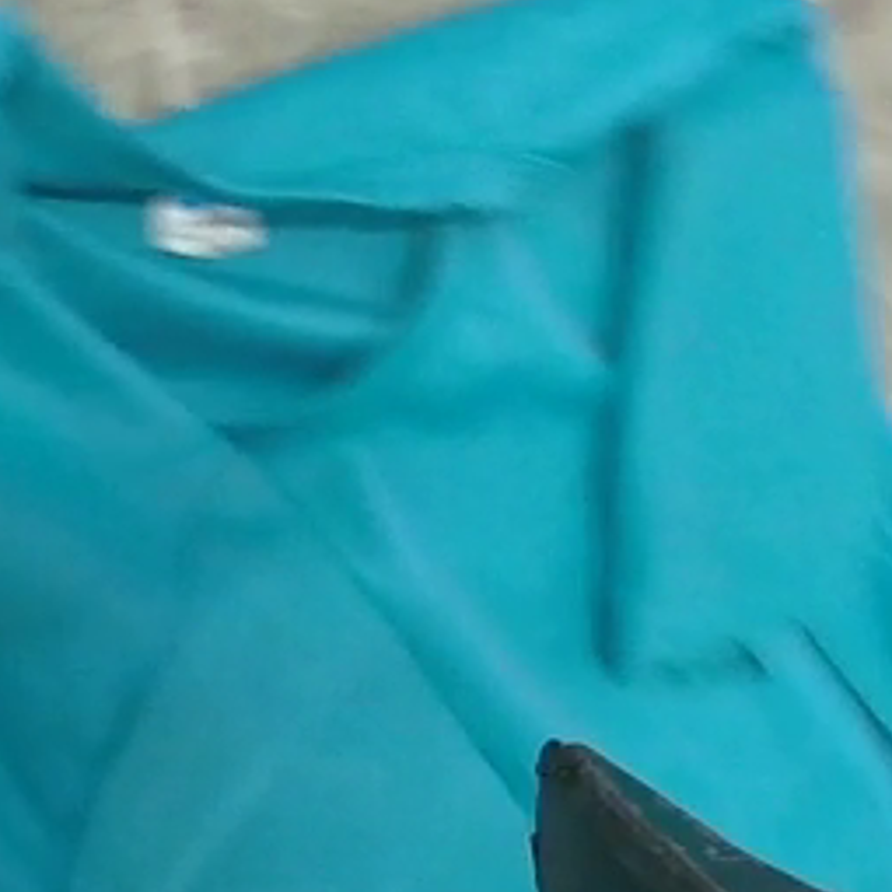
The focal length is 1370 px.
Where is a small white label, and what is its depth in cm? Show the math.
Pixel: (187, 229)
Endpoints: (149, 223), (264, 238)
Size in the image = √((264 - 149)² + (238 - 223)²) = 116 px
Real size ≈ 2.8 cm
Depth = focal length · real size / size in the image = 1370 · 2.8 / 116 = 33.1 cm
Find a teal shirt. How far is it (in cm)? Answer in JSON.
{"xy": [376, 421], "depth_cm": 33.5}
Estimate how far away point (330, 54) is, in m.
0.326
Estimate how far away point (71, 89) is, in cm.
28.9
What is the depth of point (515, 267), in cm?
35.1
